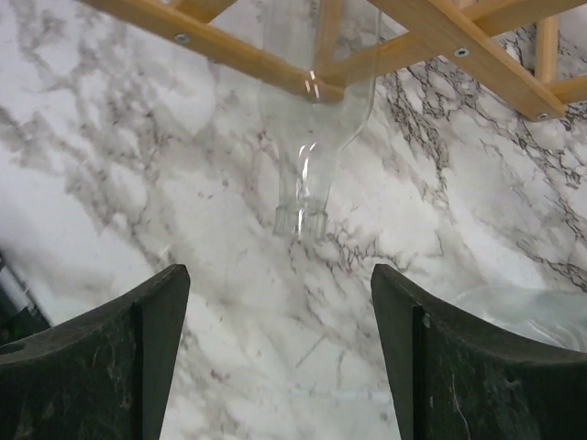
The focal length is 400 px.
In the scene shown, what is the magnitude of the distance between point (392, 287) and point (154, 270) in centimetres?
22.1

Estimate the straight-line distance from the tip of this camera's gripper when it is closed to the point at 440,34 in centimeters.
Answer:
14.1

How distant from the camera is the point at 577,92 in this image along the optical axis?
0.815 ft

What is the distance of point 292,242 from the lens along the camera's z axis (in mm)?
286

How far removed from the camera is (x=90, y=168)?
310 mm

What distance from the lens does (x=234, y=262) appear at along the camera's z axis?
11.37 inches

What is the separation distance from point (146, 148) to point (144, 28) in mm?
108

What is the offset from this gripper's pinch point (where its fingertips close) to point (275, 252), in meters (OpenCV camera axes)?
(-0.008, 0.004, 0.138)

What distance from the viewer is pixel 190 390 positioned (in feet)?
0.92

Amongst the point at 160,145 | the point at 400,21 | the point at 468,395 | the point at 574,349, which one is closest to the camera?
the point at 468,395

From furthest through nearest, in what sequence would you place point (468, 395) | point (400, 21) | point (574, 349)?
point (574, 349), point (400, 21), point (468, 395)

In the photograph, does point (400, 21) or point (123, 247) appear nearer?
point (400, 21)

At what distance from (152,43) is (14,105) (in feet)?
0.41

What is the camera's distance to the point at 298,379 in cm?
27.4

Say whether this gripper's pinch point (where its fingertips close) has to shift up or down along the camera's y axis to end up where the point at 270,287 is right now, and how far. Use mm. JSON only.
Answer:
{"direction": "down", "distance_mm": 28}

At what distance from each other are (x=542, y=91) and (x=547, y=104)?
1.3cm

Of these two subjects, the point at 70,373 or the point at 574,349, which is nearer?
the point at 70,373

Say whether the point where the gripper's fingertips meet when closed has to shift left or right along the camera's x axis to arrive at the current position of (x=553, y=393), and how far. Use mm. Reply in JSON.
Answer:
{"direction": "right", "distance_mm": 37}

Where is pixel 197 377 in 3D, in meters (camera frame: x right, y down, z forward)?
(-0.068, 0.112, 0.281)

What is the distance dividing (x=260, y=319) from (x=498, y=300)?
0.16 metres

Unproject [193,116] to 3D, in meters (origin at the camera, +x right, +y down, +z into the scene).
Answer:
(-0.077, -0.079, 0.306)

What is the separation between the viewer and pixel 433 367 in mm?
84

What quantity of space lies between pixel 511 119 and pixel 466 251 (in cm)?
10.1

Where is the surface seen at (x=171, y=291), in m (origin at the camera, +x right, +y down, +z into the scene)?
(-0.039, 0.023, 0.127)

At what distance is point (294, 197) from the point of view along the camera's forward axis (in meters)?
0.29

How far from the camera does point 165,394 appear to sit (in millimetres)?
122
